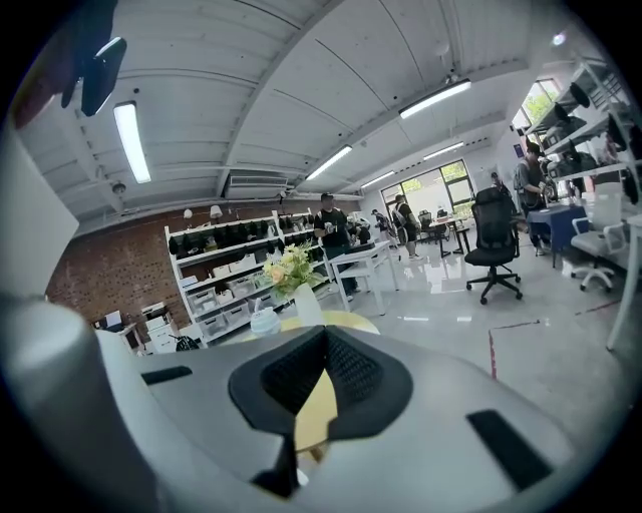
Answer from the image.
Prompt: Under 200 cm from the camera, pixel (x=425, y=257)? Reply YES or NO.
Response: NO

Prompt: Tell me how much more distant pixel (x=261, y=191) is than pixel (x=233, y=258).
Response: 57 cm

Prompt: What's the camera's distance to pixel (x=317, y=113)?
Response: 174 cm

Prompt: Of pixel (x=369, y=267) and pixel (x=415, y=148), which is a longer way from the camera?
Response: pixel (x=415, y=148)

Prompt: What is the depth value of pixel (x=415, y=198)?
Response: 476 cm

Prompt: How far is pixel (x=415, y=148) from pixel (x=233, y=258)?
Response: 502 cm

